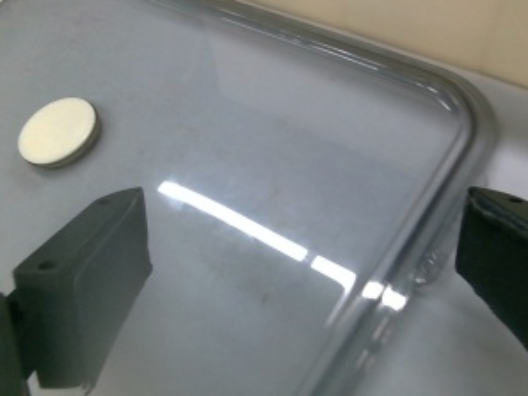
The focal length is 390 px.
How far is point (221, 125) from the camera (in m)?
0.16
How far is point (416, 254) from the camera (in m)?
0.11
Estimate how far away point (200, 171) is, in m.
0.15
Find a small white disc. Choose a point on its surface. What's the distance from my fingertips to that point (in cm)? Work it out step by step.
Where the fingertips would meet: pixel (298, 204), depth ≈ 11.2 cm
Small white disc: pixel (59, 130), depth ≈ 16.4 cm
Forward = object depth - fingertip depth = 16.4 - 11.2 = 5.2 cm
Right of the fingertips ≈ -9.8 cm
Down from the fingertips ≈ -2.8 cm
Distance = sqrt(forward^2 + right^2 + down^2) = sqrt(5.2^2 + (-9.8)^2 + (-2.8)^2) = 11.4 cm
